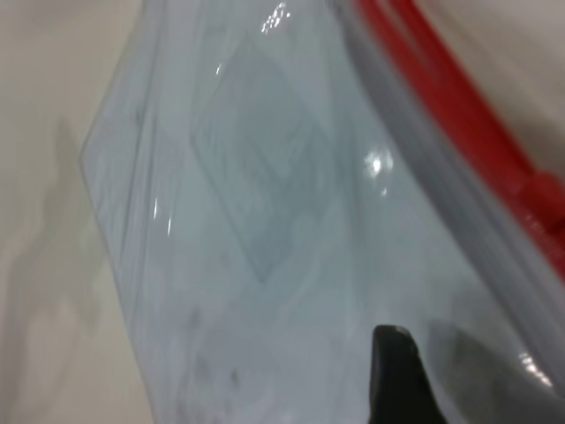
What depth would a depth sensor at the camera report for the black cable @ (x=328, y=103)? I can't find the black cable in this picture.
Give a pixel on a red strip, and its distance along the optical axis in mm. (x=459, y=98), 155 mm
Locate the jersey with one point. I don't see the jersey anywhere in the frame.
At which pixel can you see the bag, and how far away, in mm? (x=266, y=230), 219 mm
